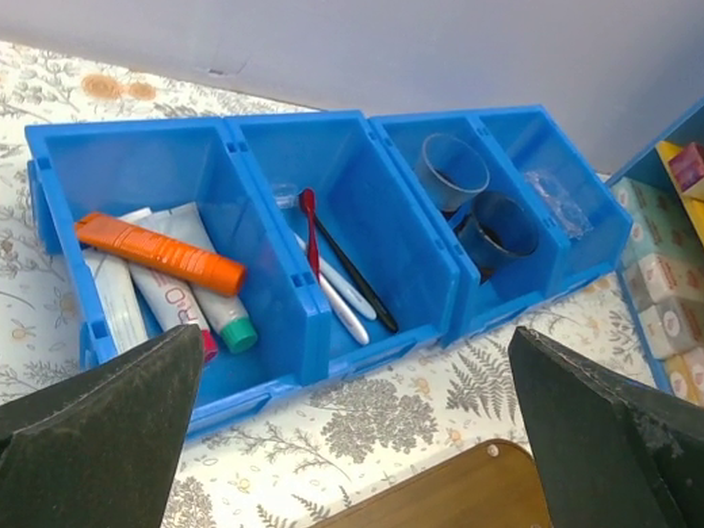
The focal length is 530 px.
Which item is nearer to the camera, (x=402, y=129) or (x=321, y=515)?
(x=321, y=515)

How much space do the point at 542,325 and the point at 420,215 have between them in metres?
0.258

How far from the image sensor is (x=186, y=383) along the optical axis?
138mm

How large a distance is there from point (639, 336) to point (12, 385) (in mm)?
720

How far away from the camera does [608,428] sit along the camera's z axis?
0.090 meters

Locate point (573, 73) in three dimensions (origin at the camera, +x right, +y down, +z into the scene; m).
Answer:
(0.320, -0.275, 0.762)

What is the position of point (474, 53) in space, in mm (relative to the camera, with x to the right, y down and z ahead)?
(162, -278, 702)

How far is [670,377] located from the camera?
667 millimetres

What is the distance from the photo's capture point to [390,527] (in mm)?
415

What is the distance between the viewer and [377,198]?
1.769ft

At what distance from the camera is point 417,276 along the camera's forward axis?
1.683 ft

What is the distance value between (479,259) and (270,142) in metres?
0.240

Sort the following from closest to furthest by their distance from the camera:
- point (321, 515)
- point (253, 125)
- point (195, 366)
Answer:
point (195, 366), point (321, 515), point (253, 125)

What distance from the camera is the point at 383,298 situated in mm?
561

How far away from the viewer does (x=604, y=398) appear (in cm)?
9.2

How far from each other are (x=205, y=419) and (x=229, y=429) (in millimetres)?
62

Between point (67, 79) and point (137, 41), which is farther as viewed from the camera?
point (137, 41)

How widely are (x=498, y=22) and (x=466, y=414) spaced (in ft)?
1.580

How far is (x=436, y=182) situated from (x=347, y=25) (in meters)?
0.238

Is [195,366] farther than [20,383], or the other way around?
[20,383]

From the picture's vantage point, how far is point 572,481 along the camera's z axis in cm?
10.5

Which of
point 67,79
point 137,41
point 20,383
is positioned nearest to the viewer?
point 20,383

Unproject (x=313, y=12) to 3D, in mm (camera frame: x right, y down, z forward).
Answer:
(-44, -290, 617)
